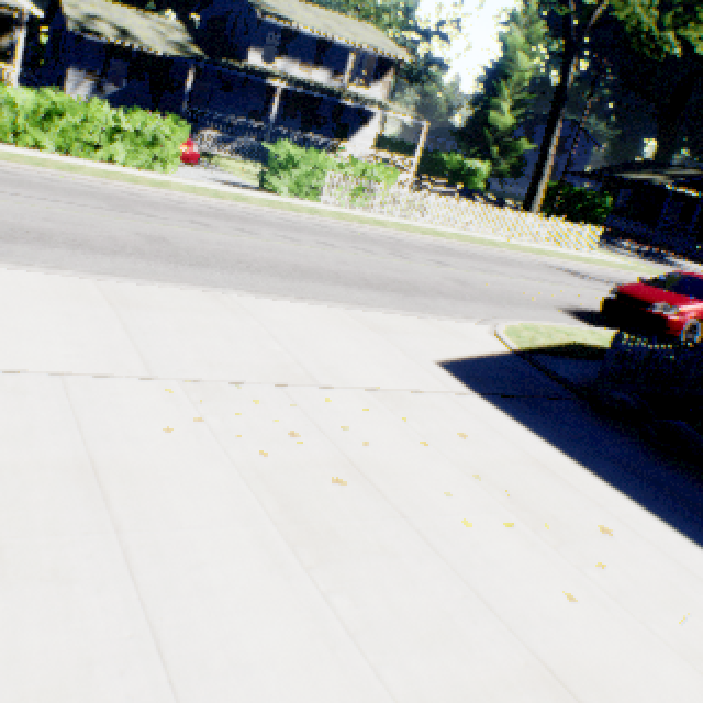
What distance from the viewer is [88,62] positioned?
34795 millimetres

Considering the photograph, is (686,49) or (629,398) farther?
(686,49)

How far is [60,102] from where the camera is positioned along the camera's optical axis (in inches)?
772

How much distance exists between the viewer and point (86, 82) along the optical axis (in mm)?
35157

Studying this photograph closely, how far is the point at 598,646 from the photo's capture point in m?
5.55

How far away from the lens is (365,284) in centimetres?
1471

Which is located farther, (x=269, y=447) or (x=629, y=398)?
(x=629, y=398)

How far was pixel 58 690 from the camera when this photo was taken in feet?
11.9

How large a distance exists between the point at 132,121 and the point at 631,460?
17602 millimetres

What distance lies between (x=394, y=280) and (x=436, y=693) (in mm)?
11975

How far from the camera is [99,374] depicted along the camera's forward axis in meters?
7.06

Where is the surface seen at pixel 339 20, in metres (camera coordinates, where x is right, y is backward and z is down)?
(-0.83, -44.63, -22.09)

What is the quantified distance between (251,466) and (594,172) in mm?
68197

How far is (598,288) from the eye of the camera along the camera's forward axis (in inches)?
934

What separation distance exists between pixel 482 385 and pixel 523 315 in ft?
20.7

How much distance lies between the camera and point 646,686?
5.32 meters

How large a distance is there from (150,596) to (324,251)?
13.2 metres

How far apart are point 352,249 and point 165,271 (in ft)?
25.7

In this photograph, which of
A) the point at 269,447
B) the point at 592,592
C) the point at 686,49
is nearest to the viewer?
the point at 592,592

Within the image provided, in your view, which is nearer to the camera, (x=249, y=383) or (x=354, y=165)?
(x=249, y=383)

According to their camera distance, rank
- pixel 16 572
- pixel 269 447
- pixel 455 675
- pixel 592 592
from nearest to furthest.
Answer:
pixel 16 572
pixel 455 675
pixel 592 592
pixel 269 447

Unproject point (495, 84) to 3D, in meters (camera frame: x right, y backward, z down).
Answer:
(13.31, -65.94, -25.38)

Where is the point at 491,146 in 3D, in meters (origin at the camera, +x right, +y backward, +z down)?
(13.20, -68.52, -20.17)
